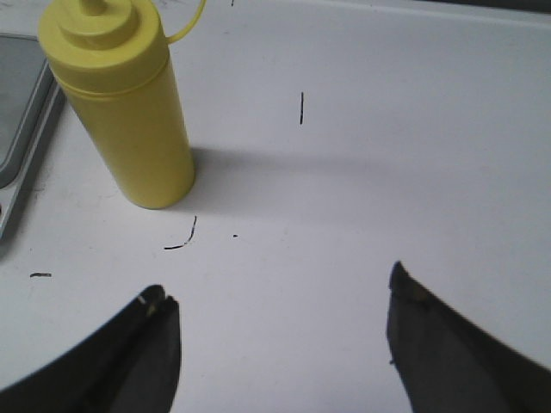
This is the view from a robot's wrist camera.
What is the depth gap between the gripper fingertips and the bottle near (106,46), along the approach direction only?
12.5 cm.
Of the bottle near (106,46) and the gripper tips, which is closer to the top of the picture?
The bottle near (106,46).
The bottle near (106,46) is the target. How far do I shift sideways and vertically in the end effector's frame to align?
8.6 cm to the left and 6.6 cm up.
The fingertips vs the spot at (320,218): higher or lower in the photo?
Lower.
